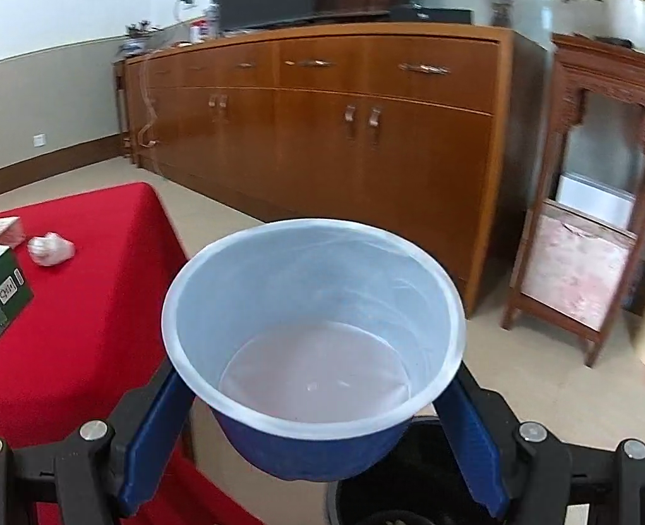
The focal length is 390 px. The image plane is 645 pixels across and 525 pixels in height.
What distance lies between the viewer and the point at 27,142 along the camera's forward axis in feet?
6.919

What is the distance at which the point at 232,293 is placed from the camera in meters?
0.131

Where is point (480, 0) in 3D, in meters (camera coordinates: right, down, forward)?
(0.546, -0.881, 1.017)

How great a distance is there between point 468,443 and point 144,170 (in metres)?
2.628

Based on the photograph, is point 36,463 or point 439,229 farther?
point 439,229

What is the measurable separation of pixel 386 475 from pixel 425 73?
88.8 centimetres

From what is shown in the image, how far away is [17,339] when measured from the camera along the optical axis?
0.269 m

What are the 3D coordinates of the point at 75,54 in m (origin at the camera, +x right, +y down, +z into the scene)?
(-1.793, -1.504, 2.098)

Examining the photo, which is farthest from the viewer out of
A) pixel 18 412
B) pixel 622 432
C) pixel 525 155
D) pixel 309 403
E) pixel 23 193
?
pixel 23 193

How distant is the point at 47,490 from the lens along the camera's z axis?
6.0 cm

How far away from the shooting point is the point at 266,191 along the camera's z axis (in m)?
1.495

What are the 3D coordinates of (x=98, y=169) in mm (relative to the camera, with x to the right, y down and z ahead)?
(-1613, -661, 2408)

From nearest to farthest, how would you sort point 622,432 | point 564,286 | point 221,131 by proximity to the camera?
1. point 622,432
2. point 564,286
3. point 221,131

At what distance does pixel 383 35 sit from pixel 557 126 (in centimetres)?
50.8

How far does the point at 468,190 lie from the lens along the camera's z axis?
3.028 feet

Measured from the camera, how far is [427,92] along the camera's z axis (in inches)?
35.22

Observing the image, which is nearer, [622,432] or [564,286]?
[622,432]

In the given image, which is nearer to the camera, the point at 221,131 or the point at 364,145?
the point at 364,145

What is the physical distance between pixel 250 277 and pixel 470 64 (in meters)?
0.885

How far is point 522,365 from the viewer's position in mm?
876

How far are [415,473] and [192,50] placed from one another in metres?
1.773

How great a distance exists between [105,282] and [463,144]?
0.840m

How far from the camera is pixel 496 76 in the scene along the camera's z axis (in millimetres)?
753
